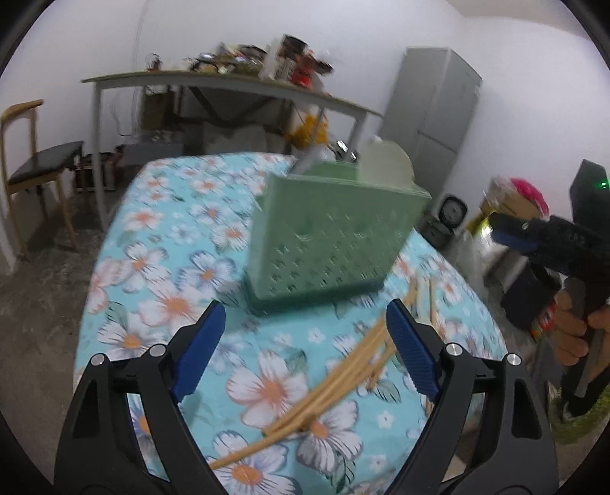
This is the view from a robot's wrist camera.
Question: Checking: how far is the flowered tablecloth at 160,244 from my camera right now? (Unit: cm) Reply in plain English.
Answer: About 24.2 centimeters.

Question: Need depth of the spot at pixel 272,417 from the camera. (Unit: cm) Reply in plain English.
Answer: Estimated at 13.9 centimeters.

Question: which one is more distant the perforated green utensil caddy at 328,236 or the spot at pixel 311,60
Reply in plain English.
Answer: The spot at pixel 311,60 sits farther back.

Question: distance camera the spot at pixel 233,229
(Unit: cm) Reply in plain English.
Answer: Roughly 31.5 centimeters.

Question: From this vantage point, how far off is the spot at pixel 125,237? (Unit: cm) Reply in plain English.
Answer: It's 22.7 centimeters away.

